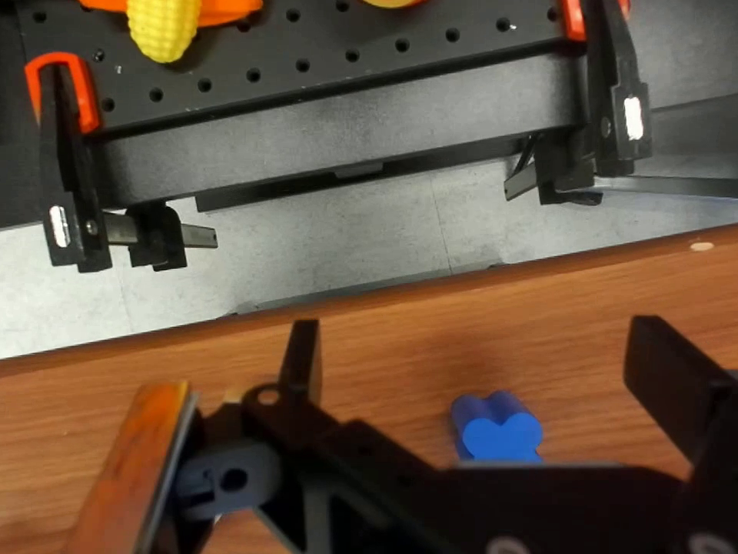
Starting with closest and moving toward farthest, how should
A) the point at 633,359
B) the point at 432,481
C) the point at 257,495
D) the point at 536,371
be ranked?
the point at 432,481, the point at 257,495, the point at 633,359, the point at 536,371

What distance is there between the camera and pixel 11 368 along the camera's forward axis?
0.999 ft

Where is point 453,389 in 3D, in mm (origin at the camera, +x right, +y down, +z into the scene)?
(45, 59, 294)

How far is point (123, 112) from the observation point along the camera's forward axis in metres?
0.301

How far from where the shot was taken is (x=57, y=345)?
3.729ft

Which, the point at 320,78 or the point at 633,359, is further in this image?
the point at 320,78

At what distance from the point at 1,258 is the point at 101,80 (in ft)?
3.329

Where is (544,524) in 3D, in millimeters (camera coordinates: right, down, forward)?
(25, 35, 80)

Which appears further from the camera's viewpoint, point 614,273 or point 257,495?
point 614,273

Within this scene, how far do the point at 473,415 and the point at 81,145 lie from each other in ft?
0.784

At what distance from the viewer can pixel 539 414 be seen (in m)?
0.293

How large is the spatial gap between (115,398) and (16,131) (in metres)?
0.159

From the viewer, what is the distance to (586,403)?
292mm

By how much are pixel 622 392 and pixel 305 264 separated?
892 mm

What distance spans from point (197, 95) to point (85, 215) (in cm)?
8.4

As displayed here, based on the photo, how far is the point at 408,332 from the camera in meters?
0.294

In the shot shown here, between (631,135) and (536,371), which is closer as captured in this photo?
(631,135)

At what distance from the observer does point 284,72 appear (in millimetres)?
298

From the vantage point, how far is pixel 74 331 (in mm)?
1137

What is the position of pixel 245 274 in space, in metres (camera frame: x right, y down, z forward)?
(-0.248, -0.005, 1.139)

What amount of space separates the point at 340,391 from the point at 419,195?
34.57 inches

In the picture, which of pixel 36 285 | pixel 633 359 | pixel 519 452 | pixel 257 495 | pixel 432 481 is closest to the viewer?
pixel 432 481

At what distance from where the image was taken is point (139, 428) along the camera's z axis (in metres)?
0.103
